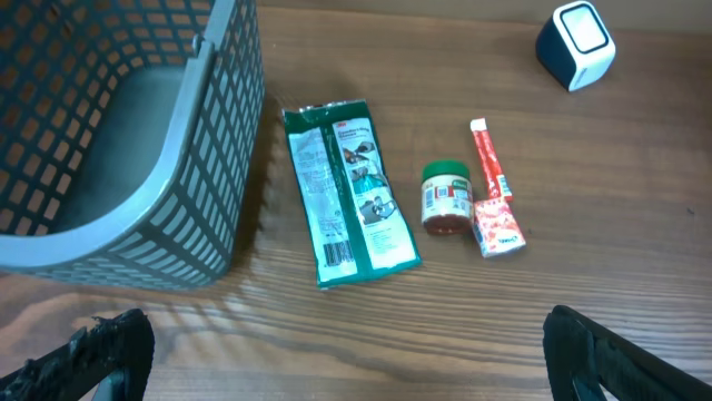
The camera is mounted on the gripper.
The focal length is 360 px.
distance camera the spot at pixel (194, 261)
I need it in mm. 348
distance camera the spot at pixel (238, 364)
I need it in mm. 427
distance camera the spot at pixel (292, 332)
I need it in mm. 445
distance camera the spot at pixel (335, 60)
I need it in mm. 653
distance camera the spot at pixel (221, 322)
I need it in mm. 447
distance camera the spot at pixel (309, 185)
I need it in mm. 521
